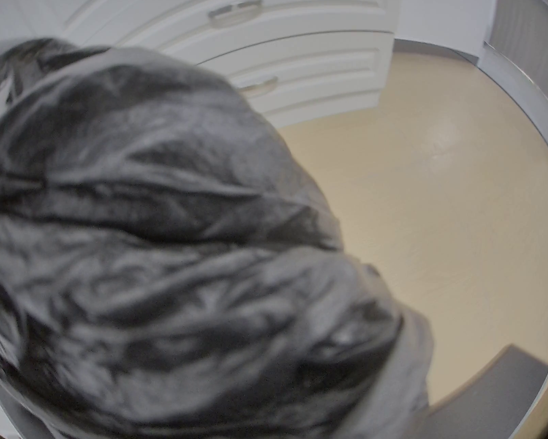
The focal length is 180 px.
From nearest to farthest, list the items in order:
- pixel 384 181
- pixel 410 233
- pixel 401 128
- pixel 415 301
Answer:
pixel 415 301
pixel 410 233
pixel 384 181
pixel 401 128

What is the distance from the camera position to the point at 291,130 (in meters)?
0.505

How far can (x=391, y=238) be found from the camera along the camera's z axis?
350 mm

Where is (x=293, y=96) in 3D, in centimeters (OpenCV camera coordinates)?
(5.8, -33.1, 41.8)

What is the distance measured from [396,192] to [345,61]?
35.7 cm

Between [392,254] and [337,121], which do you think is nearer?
[392,254]

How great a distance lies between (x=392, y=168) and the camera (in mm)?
411

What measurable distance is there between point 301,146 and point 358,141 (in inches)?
6.66

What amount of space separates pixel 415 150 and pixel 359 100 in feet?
0.758

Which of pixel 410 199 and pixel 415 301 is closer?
pixel 415 301

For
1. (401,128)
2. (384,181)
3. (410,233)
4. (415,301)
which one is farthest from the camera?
(401,128)

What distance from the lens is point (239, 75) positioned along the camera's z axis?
0.332 metres

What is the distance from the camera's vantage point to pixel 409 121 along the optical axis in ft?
1.526

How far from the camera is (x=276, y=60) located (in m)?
0.315

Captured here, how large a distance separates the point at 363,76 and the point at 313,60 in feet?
0.554

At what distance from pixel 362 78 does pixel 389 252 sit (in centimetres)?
46.9

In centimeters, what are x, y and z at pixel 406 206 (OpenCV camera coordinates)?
(31.9, -2.8, 36.9)

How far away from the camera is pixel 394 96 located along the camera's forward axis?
1.706 ft

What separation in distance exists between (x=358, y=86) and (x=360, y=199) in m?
0.342

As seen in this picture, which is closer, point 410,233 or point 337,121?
point 410,233

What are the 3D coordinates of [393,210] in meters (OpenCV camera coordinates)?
(0.282, -0.020, 0.371)

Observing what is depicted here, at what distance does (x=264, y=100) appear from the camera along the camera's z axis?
409 millimetres

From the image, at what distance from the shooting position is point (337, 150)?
456 millimetres
